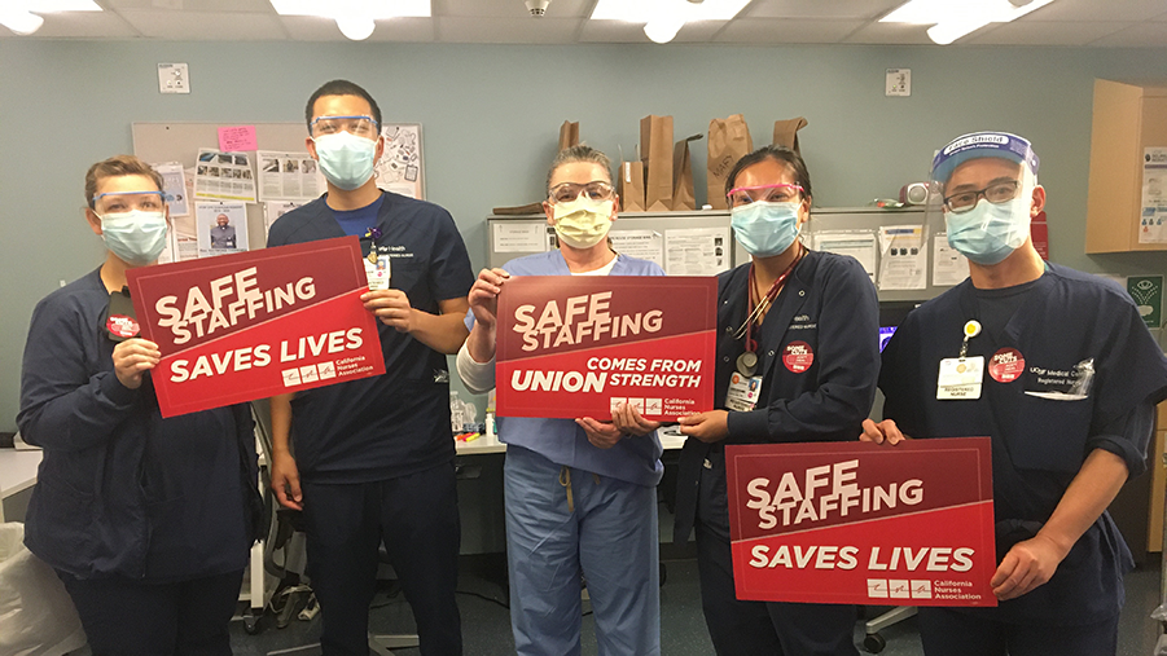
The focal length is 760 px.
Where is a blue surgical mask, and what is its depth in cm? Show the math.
Location: (990, 229)
Endpoints: (948, 242), (1029, 218)
Apparent size = sqrt((1029 - 948)**2 + (242 - 218)**2) = 84 px
Physical size ~ 13.2 cm
Distance from the camera = focal length * physical size / apparent size = 760 * 13.2 / 84 = 119.4 cm
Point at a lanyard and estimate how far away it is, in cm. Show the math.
Location: (763, 302)
Endpoints: (740, 338), (799, 243)
Apparent size = sqrt((799 - 740)**2 + (338 - 243)**2) = 112 px
Physical size ~ 19.8 cm
Distance from the camera = focal length * physical size / apparent size = 760 * 19.8 / 112 = 134.4 cm
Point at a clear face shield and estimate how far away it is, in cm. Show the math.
Location: (983, 194)
Endpoints: (978, 263), (988, 132)
Apparent size = sqrt((988 - 978)**2 + (263 - 132)**2) = 131 px
Physical size ~ 20.9 cm
Distance from the camera = focal length * physical size / apparent size = 760 * 20.9 / 131 = 121.3 cm
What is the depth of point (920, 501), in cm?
117.4
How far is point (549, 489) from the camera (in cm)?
145.9
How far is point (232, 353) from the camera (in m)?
1.32
